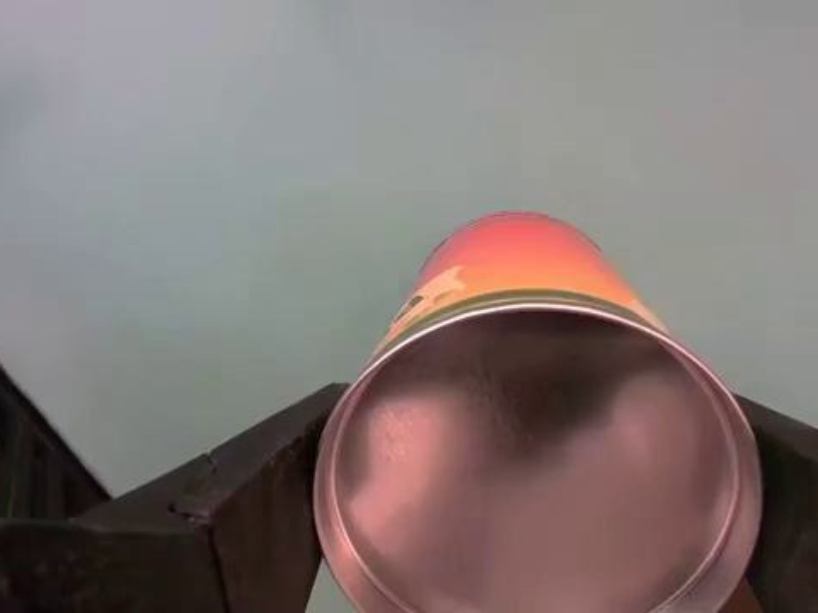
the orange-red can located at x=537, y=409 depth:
9 centimetres
